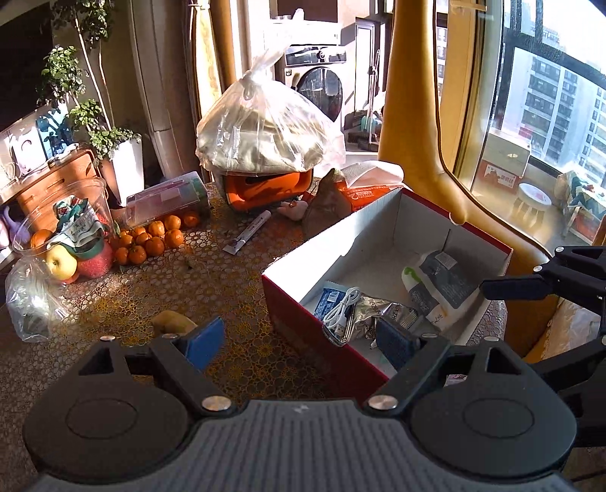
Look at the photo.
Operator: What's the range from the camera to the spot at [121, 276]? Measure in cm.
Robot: Estimated at 45.6 centimetres.
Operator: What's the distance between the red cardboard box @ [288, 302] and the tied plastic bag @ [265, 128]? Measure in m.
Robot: 0.314 metres or so.
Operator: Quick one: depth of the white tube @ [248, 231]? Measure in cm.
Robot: Looks like 51.7 centimetres.
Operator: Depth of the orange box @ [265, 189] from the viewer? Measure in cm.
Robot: I'd estimate 54.6 centimetres.
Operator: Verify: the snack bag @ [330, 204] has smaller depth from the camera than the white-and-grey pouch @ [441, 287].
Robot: No.
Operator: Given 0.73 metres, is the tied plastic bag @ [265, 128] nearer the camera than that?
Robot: Yes.
